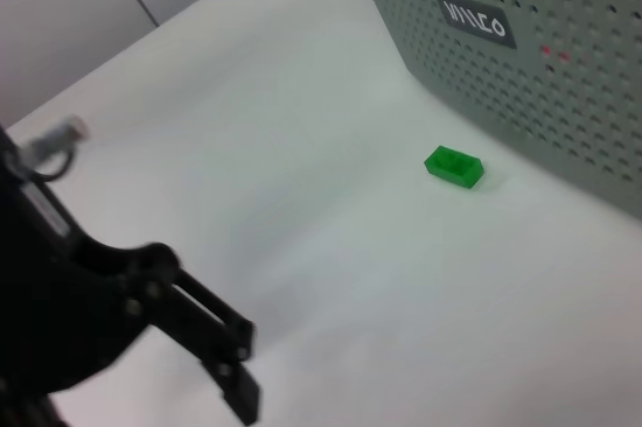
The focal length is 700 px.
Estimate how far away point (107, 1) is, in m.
0.782
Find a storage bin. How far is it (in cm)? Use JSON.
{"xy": [564, 64], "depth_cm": 28.7}
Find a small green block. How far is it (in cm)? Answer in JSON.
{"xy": [453, 166], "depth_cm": 39.5}
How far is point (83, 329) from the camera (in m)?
0.246
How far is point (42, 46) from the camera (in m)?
0.781
